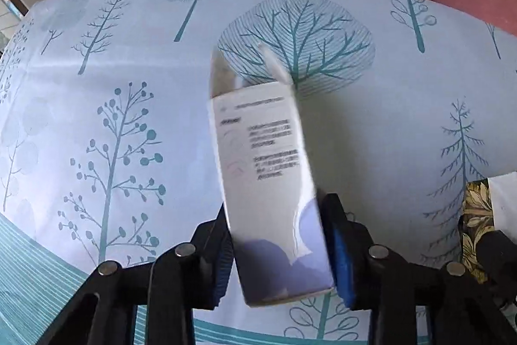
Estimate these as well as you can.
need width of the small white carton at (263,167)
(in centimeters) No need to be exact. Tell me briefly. Best guess: 3cm.
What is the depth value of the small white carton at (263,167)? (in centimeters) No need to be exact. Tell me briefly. It's 10cm away.
